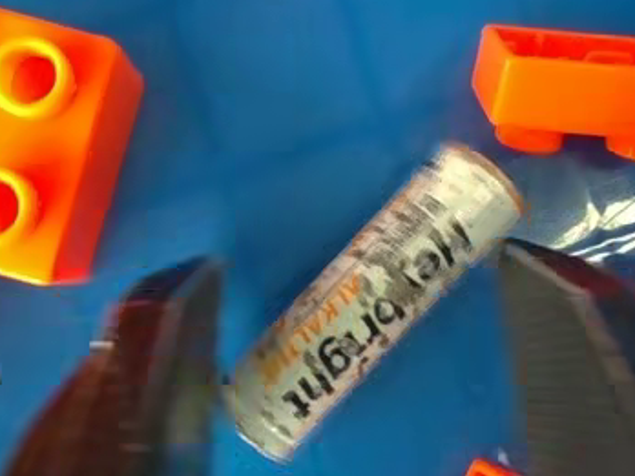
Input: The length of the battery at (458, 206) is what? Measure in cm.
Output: 4.7 centimeters.
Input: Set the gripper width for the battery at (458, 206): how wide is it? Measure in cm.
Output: roughly 1.3 centimeters
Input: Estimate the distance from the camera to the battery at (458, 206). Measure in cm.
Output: I'd say 8.9 centimeters.
